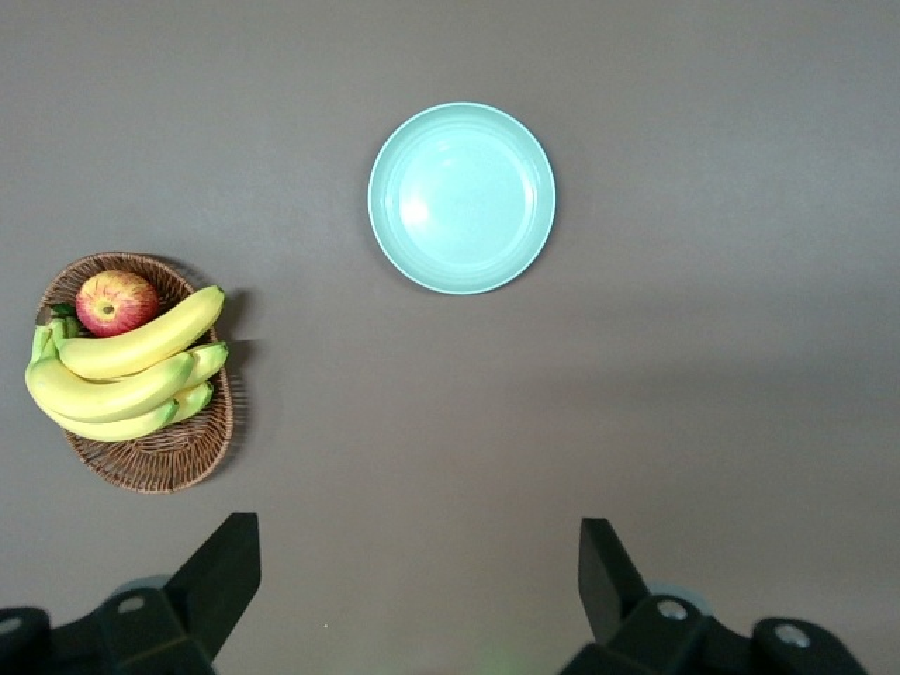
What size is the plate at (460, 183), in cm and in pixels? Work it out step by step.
Actual span ≈ 19.8 cm
Edge pixels: (461, 103), (461, 293)
Span in the image = 293 − 103 = 190 px
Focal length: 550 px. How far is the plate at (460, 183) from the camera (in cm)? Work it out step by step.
Distance = focal length × actual span / span in the image = 550 × 19.8 / 190 = 57.3 cm
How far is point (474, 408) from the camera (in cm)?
64.1
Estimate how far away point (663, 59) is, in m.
0.573
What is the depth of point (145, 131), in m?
0.596
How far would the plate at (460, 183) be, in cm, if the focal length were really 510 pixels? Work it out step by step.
Distance = focal length × actual span / span in the image = 510 × 19.8 / 190 = 53.1 cm
